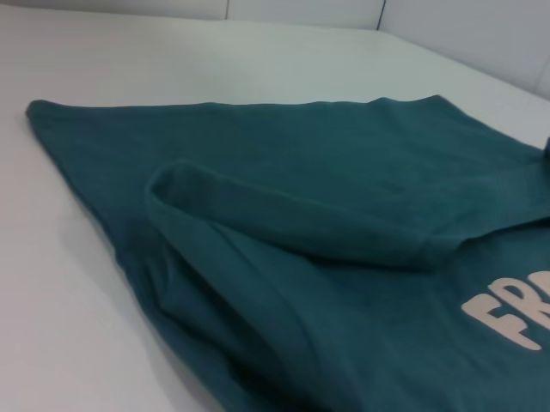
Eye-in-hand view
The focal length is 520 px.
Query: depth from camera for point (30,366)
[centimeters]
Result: about 23.1 centimeters
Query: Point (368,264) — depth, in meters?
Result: about 0.335 meters
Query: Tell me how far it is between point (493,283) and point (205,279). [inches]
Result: about 7.1 inches
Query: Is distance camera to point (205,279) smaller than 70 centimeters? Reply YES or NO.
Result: YES
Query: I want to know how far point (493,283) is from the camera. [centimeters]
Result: about 32.9 centimeters
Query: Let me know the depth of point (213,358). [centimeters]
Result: about 24.7 centimeters
